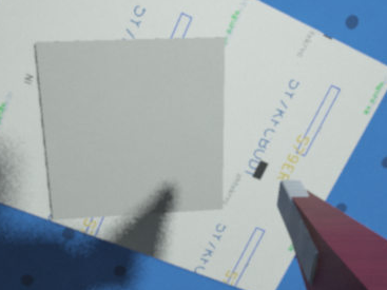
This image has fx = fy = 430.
How far apart, point to point, are the tile located at (133, 125) and point (57, 212) in centimeters?
Answer: It's about 5.3 cm.
What's the camera depth reading for the tile located at (133, 125) in centimeters?
Answer: About 18.6 cm from the camera.
Find the depth of point (58, 238). Report lengths in centimeters.
Answer: Point (58, 238) sits about 22.8 cm away.
closer one? point (39, 186) / point (121, 256)
Answer: Pretty sure it's point (39, 186).
Where along the depth axis is point (57, 212), counting from the camera in centimeters?
Answer: I'd estimate 19.0 cm.
If I'm looking through this camera, how far away is point (336, 51) in centimeters?
Answer: Its depth is about 19.8 cm.
